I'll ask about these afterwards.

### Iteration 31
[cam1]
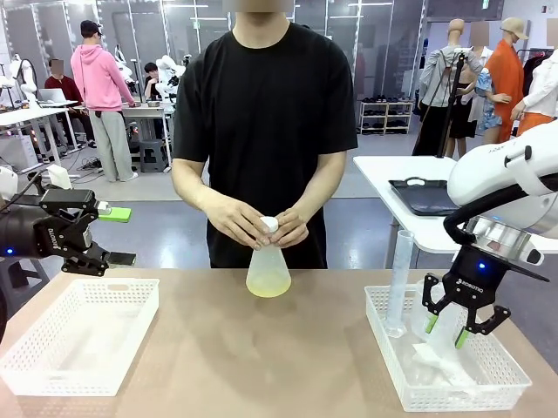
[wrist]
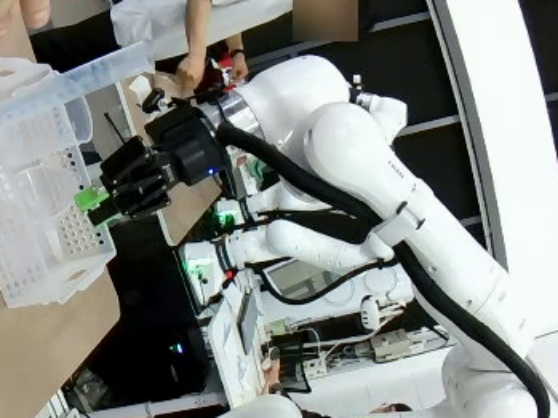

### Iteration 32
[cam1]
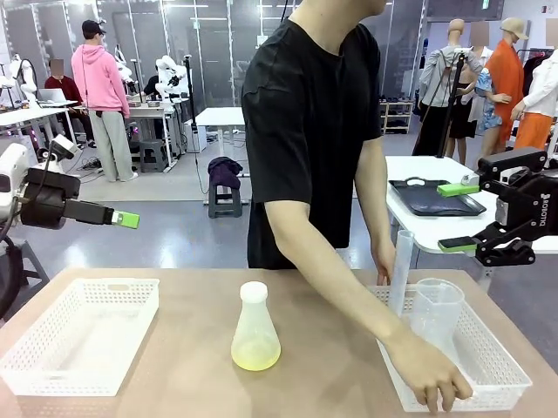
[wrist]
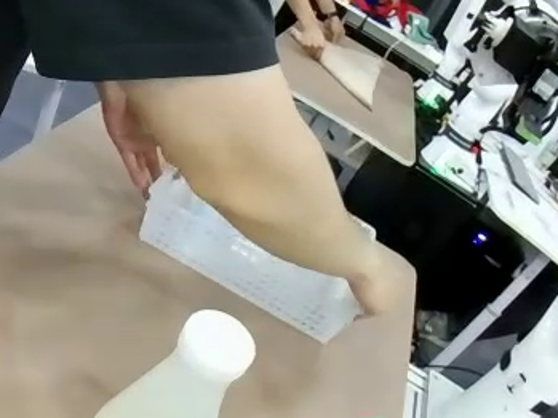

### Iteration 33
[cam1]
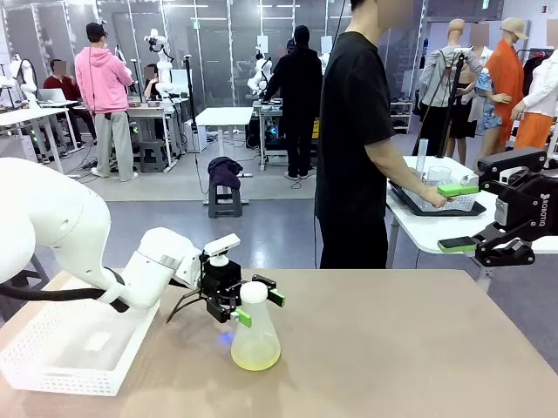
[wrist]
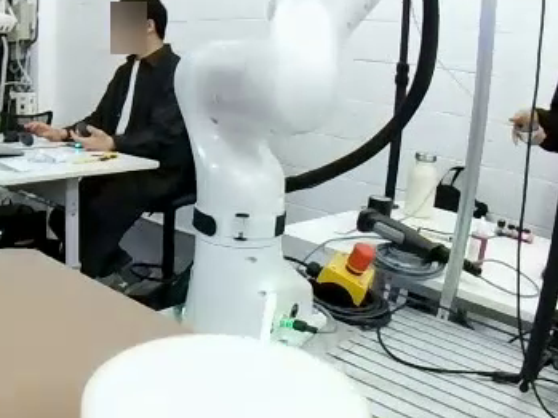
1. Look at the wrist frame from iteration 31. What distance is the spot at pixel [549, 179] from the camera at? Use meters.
Its depth is about 4.63 metres.
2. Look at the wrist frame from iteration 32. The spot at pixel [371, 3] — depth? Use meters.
About 4.07 metres.
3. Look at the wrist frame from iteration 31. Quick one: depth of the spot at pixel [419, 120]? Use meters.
It's 5.05 metres away.
